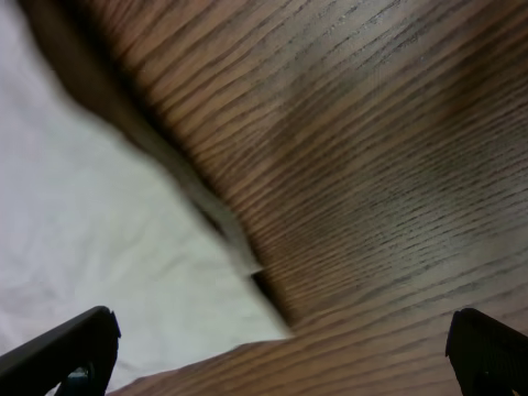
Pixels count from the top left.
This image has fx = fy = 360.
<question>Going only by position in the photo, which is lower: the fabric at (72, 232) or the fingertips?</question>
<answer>the fingertips</answer>
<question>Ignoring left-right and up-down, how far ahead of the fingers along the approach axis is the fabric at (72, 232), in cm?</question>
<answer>~13.5 cm</answer>
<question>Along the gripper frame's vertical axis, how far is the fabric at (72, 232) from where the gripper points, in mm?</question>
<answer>down: 51 mm</answer>
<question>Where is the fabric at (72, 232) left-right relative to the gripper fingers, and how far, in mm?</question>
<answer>left: 143 mm</answer>
